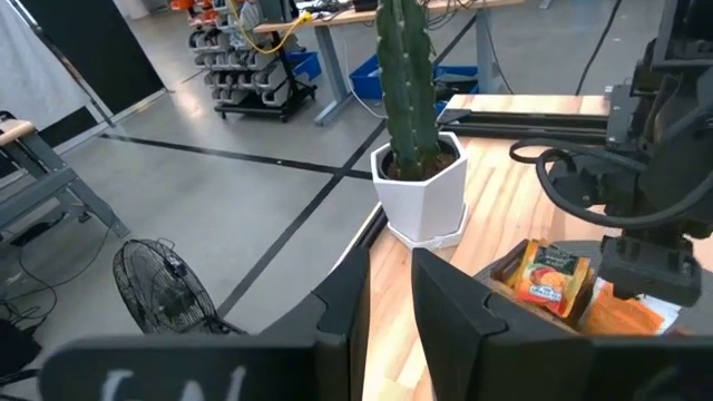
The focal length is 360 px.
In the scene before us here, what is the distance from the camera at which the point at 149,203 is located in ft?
8.612

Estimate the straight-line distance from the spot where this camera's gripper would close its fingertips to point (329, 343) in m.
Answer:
0.057

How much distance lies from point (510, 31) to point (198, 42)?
2807 millimetres

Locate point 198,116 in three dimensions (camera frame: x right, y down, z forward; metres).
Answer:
(-1.666, -0.908, 3.724)

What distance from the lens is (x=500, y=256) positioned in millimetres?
518

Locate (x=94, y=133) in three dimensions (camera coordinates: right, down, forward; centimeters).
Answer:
(-290.8, -77.6, 391.3)

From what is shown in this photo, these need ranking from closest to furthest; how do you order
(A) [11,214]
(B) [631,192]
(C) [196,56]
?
(B) [631,192], (A) [11,214], (C) [196,56]

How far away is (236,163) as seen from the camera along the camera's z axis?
109.22 inches

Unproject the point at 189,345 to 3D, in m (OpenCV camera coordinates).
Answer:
(-0.016, 0.013, 0.034)

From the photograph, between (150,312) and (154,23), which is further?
(154,23)

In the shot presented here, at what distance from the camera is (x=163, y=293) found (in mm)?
1296

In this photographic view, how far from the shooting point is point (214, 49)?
2.939 m

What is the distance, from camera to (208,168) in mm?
2820

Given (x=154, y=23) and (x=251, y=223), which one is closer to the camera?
(x=251, y=223)

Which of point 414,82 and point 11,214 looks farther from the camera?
point 11,214

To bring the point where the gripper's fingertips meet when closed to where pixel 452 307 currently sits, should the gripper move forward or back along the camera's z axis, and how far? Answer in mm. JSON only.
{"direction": "back", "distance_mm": 38}

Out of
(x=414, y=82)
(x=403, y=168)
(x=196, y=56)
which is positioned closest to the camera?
(x=414, y=82)

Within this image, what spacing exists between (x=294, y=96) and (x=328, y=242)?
1.782 m

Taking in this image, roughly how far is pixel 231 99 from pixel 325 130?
112.1cm

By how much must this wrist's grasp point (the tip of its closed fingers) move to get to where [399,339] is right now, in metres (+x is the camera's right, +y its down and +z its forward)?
(0.041, 0.155, 0.352)

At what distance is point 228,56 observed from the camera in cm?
294.0

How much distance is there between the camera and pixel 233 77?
123.01 inches

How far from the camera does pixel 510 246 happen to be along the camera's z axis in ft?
1.724

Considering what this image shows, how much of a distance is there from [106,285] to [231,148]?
4.563ft

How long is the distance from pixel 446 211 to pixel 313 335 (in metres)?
0.471

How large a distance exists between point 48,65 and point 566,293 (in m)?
4.503

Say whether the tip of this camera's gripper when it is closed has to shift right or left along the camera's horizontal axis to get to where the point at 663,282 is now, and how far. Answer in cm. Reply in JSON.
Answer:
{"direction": "right", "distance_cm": 19.5}
